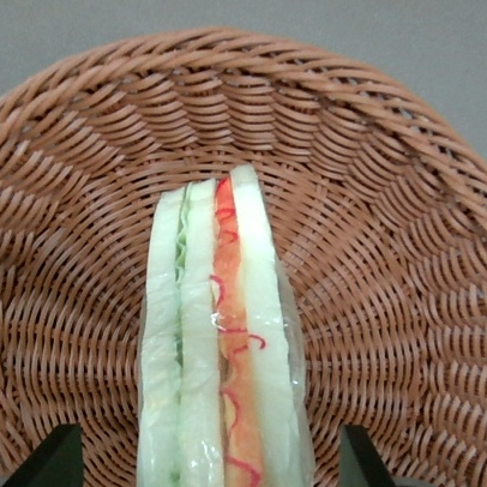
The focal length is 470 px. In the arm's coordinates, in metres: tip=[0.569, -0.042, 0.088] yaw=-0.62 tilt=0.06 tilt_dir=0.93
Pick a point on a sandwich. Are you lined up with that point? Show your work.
Sandwich: pixel (222, 376)
Spot straight below the gripper: (214, 435)
Error right in the picture: about 0.004 m
Error up in the picture: about 0.026 m
Picture right, in the arm's axes = (cos(yaw), sin(yaw)) = (cos(-0.62), sin(-0.62)) = (0.814, -0.581)
Picture up, in the arm's axes = (-sin(yaw), cos(yaw)) = (0.581, 0.814)
Move = error right * picture right + error up * picture up = 0.004 * (0.814, -0.581) + 0.026 * (0.581, 0.814) = (0.018, 0.019) m
Goal = tip + move = (0.569, -0.042) + (0.018, 0.019) = (0.587, -0.023) m
Length of the move = sqrt(0.018^2 + 0.019^2) = 0.026 m
Lined up (within 0.02 m)? 0.026 >= 0.02, so no
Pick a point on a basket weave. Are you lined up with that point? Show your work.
Basket weave: pixel (437, 292)
Spot straight below the gripper: (214, 435)
Error right in the picture: about 0.103 m
Error up in the picture: about 0.043 m
Picture right, in the arm's axes = (cos(yaw), sin(yaw)) = (cos(-0.62), sin(-0.62)) = (0.814, -0.581)
Picture up, in the arm's axes = (-sin(yaw), cos(yaw)) = (0.581, 0.814)
Move = error right * picture right + error up * picture up = 0.103 * (0.814, -0.581) + 0.043 * (0.581, 0.814) = (0.109, -0.025) m
Goal = tip + move = (0.569, -0.042) + (0.109, -0.025) = (0.678, -0.067) m
Length of the move = sqrt(0.109^2 + (-0.025)^2) = 0.112 m
Lined up (within 0.02 m)? 0.112 >= 0.02, so no
